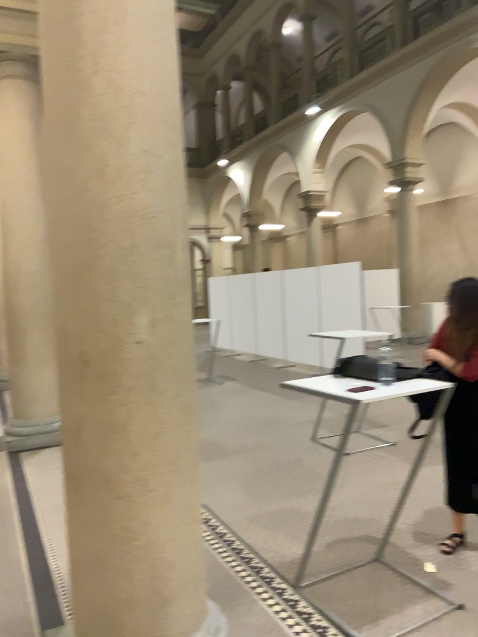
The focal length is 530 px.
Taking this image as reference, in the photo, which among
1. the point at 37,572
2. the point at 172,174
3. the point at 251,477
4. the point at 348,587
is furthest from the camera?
the point at 251,477

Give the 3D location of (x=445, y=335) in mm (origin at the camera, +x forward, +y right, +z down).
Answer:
(3021, 1181, 139)

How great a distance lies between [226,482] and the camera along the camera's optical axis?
4.31 meters

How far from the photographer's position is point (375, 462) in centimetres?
462

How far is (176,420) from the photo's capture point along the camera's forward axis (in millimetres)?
1934

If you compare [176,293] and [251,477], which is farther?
[251,477]

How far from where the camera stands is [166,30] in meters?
1.84

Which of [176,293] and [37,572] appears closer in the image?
[176,293]

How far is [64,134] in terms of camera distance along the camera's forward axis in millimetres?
1860

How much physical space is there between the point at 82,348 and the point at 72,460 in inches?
15.7

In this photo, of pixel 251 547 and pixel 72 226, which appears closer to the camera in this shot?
pixel 72 226

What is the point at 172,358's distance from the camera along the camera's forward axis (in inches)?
74.3

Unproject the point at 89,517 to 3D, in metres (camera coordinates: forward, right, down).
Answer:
(1.89, -0.53, 0.73)

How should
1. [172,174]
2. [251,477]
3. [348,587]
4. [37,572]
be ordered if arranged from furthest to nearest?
[251,477], [37,572], [348,587], [172,174]

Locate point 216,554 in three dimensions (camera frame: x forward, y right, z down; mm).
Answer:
(3072, -123, 1408)

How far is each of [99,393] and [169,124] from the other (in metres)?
0.98

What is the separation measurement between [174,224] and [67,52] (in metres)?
0.71

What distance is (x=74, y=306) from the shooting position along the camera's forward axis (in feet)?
6.18

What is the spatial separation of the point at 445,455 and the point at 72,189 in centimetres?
253

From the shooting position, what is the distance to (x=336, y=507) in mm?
3717

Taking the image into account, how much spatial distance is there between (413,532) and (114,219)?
270 centimetres

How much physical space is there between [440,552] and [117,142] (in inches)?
111

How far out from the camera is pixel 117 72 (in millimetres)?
1842
